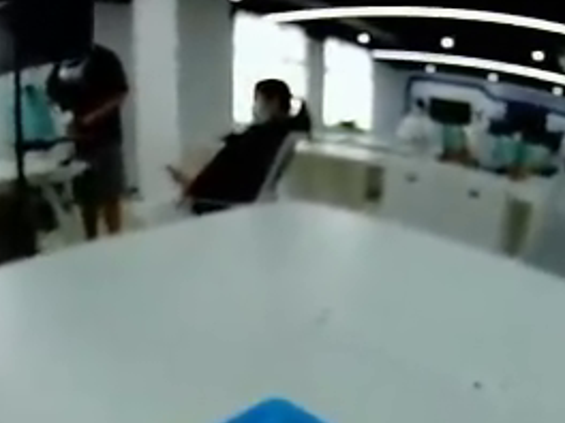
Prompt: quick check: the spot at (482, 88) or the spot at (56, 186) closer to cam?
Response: The closer one is the spot at (56, 186).

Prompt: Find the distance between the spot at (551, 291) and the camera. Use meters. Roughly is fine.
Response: Close to 0.8 meters.

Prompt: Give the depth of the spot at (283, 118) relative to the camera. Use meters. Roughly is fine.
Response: The spot at (283, 118) sits about 1.9 meters away.

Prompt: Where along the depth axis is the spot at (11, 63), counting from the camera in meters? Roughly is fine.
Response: About 1.5 meters from the camera.

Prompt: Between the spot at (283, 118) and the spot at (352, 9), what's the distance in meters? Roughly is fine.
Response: 3.6 meters or so.

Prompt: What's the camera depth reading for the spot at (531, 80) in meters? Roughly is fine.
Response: 5.0 meters, roughly.

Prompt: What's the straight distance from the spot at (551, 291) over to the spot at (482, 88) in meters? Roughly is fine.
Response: Just about 5.0 meters.

